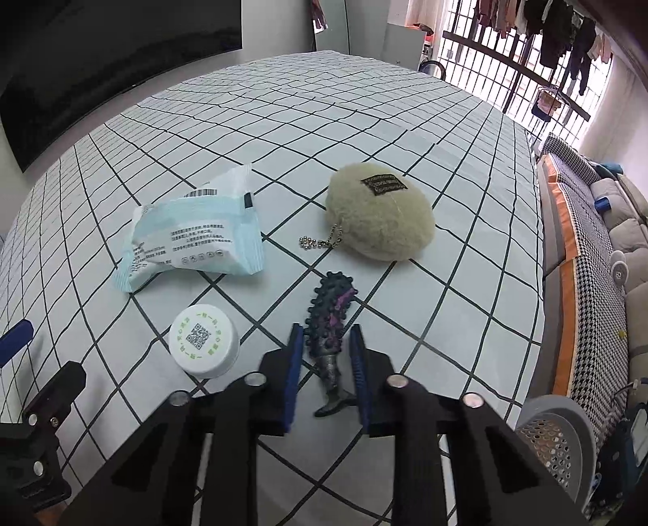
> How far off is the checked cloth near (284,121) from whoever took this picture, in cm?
25.9 centimeters.
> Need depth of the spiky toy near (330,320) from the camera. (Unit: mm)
125 millimeters.
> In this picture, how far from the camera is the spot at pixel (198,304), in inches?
4.7 inches.
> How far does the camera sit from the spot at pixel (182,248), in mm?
117 millimeters.
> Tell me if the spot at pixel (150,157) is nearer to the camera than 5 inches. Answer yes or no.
No.
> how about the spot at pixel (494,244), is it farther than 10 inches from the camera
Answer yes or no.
No.
